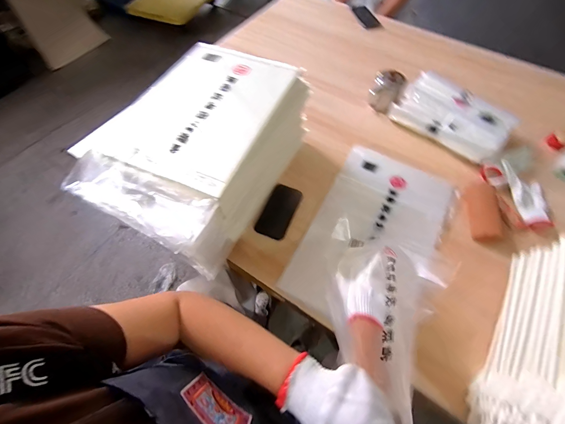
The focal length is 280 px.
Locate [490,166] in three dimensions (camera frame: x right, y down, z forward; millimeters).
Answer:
(556, -123, 755)

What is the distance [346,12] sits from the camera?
1.234 m

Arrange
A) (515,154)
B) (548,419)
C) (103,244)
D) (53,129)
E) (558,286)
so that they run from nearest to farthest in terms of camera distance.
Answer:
(548,419) < (558,286) < (515,154) < (103,244) < (53,129)

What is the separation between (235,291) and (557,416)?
0.574 m

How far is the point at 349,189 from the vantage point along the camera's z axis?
75.9cm

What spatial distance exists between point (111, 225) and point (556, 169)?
6.399 feet

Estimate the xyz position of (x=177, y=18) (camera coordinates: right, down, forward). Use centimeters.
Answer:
(-85.9, -158.9, 232.4)

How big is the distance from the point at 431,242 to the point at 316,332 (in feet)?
2.020

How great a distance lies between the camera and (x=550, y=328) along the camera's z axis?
1.504 ft

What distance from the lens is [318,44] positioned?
48.17 inches

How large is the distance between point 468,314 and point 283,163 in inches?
21.00

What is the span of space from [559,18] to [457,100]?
1482 millimetres

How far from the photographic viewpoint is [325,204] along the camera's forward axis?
737 millimetres

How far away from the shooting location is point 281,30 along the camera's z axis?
1198 millimetres

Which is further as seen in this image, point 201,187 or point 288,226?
point 288,226

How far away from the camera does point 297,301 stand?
24.06 inches

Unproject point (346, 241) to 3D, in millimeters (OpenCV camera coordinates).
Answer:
(150, 68, 660)

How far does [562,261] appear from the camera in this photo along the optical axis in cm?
50.5

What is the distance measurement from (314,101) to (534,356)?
2.635ft

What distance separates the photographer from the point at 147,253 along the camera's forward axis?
1549 mm

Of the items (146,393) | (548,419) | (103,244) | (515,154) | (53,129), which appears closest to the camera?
(146,393)

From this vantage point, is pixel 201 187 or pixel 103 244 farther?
pixel 103 244
